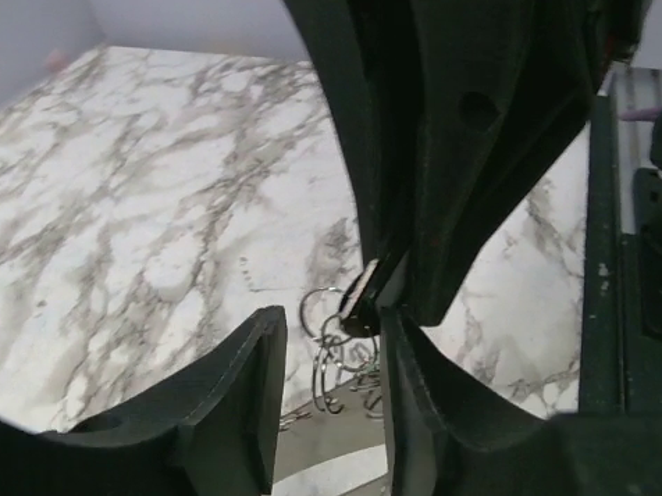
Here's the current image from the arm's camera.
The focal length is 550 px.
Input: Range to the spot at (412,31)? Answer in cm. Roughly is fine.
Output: Roughly 12 cm from the viewpoint.
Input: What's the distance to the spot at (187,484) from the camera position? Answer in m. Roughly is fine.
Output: The camera is 0.07 m from the spot at (187,484).
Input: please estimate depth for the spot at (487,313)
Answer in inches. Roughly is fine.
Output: Looks like 16 in.
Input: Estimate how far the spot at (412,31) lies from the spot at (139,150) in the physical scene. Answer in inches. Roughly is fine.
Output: It's about 22 in.
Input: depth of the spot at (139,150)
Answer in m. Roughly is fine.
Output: The spot at (139,150) sits about 0.61 m away.
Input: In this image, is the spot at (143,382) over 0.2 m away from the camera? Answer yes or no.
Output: Yes
